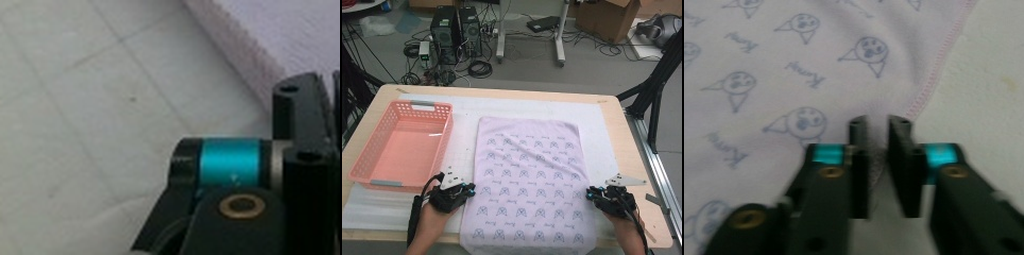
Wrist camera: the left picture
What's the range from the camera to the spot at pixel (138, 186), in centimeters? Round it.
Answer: about 11 cm
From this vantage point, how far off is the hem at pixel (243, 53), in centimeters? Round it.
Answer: about 12 cm
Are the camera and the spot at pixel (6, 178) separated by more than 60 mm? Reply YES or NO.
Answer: YES
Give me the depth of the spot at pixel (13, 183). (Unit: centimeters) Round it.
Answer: about 12 cm
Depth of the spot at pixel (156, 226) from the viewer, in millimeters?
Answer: about 76 mm
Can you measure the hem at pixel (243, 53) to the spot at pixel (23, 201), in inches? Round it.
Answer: about 2 in
